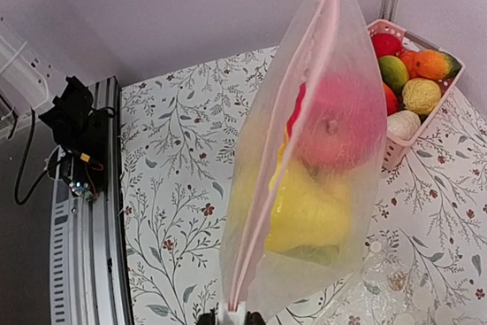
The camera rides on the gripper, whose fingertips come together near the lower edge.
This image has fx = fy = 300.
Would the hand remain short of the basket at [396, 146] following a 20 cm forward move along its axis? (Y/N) Y
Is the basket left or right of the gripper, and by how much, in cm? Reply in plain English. Taken left-right from the claw, the basket is located 23.5 cm to the right.
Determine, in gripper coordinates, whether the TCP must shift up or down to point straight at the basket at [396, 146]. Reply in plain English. For pointing at the basket at [396, 146], the required vertical shift in the gripper frame is down.
